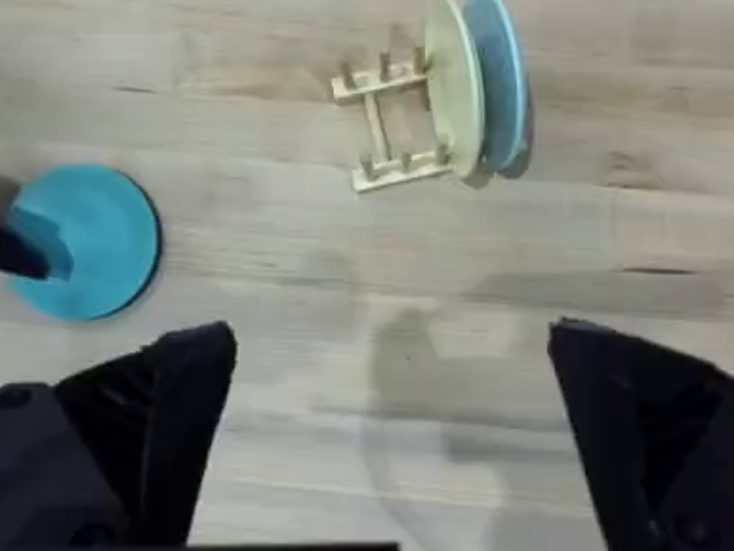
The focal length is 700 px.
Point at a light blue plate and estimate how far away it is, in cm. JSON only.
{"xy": [81, 214], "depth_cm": 51.4}
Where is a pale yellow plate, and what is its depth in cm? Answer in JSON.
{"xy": [452, 67], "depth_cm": 43.7}
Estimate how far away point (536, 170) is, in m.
0.506
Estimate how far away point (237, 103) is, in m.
0.517
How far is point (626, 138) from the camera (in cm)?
50.5
